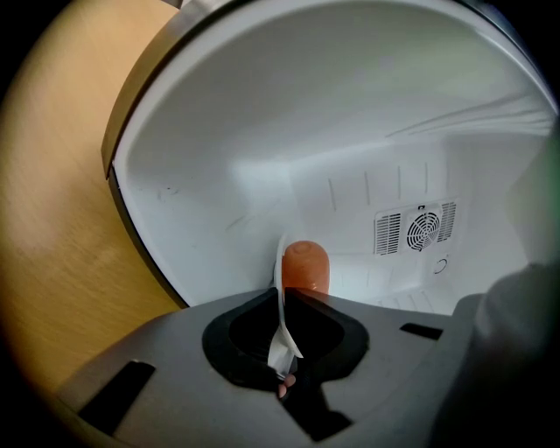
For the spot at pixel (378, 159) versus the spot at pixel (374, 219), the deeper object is the spot at pixel (374, 219).
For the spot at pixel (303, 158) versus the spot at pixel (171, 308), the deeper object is the spot at pixel (303, 158).
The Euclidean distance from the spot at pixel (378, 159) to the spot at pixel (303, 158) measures 0.12 metres.
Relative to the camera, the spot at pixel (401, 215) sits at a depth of 0.19 metres.
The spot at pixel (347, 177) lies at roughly 0.19 metres from the camera.
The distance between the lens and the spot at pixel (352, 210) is 0.21 metres.
